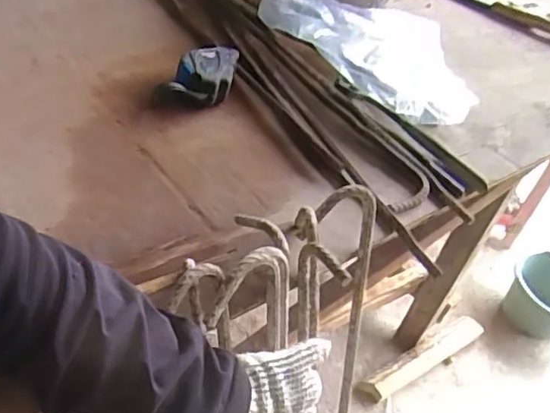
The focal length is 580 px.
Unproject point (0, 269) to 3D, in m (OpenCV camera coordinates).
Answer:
(-0.162, 0.037, 0.321)

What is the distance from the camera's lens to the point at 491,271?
1.99 meters

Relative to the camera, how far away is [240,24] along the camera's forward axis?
2.705 ft

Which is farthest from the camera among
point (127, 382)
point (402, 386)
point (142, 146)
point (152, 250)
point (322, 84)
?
point (402, 386)

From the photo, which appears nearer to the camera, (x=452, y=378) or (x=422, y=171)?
(x=422, y=171)

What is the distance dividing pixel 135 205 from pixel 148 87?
193 millimetres

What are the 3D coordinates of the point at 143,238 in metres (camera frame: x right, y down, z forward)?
(-0.121, 0.029, 0.521)

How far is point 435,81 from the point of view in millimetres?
721

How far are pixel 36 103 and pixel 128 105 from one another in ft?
0.34

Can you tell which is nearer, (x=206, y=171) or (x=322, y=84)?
(x=206, y=171)

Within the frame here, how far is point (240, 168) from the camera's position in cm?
63.9

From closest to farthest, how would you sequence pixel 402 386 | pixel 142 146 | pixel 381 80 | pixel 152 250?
pixel 152 250
pixel 142 146
pixel 381 80
pixel 402 386

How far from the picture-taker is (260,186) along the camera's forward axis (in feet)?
2.02

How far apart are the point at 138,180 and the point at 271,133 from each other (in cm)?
17.6

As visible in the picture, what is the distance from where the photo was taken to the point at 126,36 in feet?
2.62

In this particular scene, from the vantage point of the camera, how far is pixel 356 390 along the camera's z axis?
154.2 cm

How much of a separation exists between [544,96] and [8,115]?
0.69 m

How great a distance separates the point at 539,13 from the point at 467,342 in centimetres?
99.4

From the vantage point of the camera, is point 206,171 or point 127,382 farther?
point 206,171

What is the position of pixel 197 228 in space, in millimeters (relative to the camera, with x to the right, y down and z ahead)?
(-75, 21, 552)

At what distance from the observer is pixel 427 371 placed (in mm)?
1642

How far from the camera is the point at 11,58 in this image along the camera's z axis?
67.6cm

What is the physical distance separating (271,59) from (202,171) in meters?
0.24
